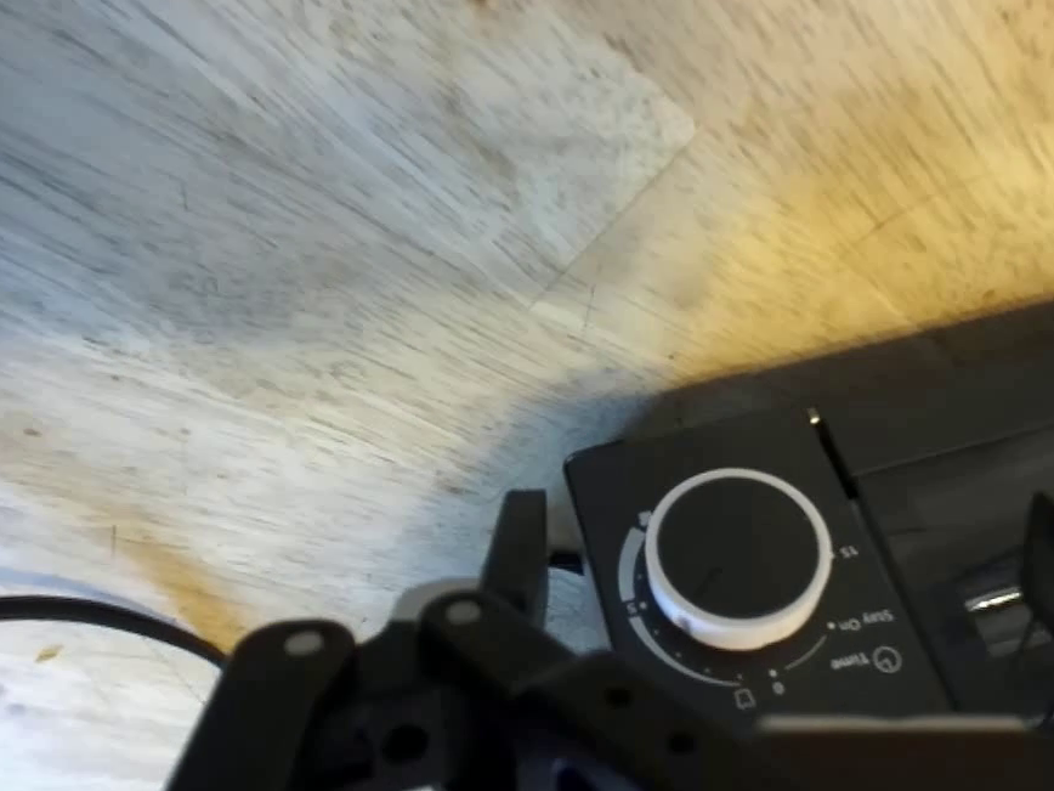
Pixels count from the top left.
[INFO] the round knob width estimate: 2 in
[INFO] depth reading for the round knob: 9 in
